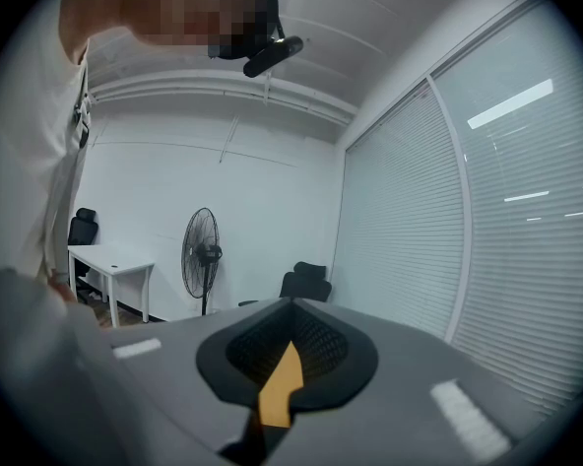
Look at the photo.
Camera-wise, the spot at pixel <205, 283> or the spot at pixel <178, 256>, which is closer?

The spot at pixel <205, 283>

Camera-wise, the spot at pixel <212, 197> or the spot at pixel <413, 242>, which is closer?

The spot at pixel <413, 242>

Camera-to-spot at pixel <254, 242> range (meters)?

1.6 m

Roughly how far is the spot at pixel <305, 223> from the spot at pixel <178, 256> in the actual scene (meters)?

1.5 m

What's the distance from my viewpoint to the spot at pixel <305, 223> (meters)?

1.7 m

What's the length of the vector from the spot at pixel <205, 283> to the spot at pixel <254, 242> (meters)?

0.6 m

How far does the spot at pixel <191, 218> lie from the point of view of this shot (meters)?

1.4 m

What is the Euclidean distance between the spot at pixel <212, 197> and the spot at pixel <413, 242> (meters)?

1.8 m

